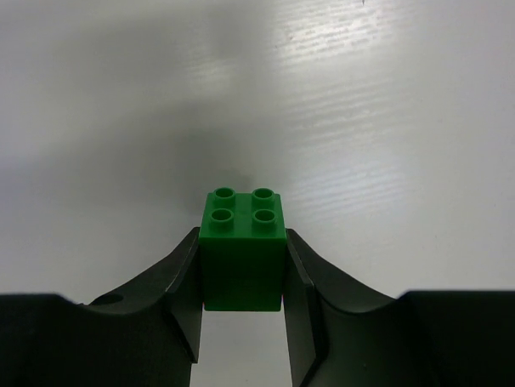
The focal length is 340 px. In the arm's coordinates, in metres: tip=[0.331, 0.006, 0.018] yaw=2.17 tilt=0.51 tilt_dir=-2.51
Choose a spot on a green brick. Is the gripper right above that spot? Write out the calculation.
Green brick: pixel (241, 231)
Where the gripper would land: (242, 235)
Error right in the image ≈ 0.000 m
Error up in the image ≈ 0.014 m
Image right, in the arm's axes = (cos(yaw), sin(yaw)) = (cos(2.17), sin(2.17)) = (-0.564, 0.826)
Image up, in the arm's axes = (-sin(yaw), cos(yaw)) = (-0.826, -0.564)
Move = error right × image right + error up × image up = 0.000 × (-0.564, 0.826) + 0.014 × (-0.826, -0.564) = (-0.012, -0.008) m
Target = tip + move = (0.331, 0.006) + (-0.012, -0.008) = (0.319, -0.002) m
Length of the move = √((-0.012)² + (-0.008)²) = 0.014 m
Lined up (within 0.02 m)? 0.014 < 0.02, so yes
